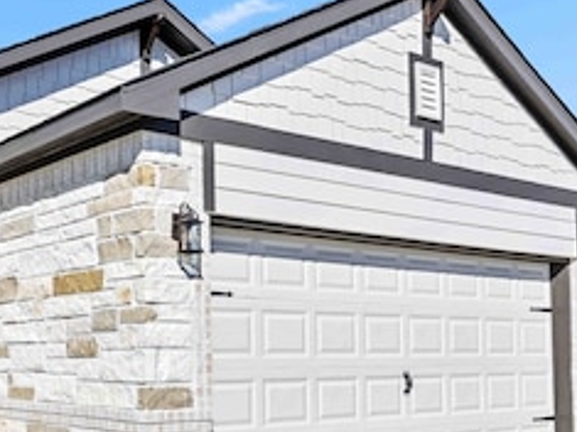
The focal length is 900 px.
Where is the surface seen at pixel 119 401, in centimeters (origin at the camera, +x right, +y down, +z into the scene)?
(-126, 139, 660)

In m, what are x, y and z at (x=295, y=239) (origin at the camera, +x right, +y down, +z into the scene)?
(0.04, 0.20, 7.86)

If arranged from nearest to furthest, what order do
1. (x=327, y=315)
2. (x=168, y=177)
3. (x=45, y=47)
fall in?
(x=168, y=177), (x=327, y=315), (x=45, y=47)

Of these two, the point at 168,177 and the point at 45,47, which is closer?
the point at 168,177

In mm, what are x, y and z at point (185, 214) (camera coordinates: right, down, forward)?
(-774, -10, 6722)

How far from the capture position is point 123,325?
6.64 metres

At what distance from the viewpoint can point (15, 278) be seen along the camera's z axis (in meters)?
7.88

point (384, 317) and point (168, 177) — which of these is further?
point (384, 317)

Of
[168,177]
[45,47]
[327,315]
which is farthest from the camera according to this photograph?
[45,47]

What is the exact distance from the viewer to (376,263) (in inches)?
337

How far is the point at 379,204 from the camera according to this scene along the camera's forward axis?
8443 millimetres

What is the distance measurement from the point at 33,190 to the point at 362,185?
2.93 meters

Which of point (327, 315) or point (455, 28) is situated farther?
point (455, 28)

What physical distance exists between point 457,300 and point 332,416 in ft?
6.84

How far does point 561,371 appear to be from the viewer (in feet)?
34.4

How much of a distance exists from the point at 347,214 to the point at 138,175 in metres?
2.20

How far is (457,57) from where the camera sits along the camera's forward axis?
954 cm

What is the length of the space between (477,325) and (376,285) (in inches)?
62.1

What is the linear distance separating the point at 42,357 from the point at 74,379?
55cm

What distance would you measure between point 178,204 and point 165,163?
33 centimetres

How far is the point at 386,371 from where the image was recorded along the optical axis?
8494 mm

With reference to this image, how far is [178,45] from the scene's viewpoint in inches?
444

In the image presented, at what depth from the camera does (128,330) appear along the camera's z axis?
660cm
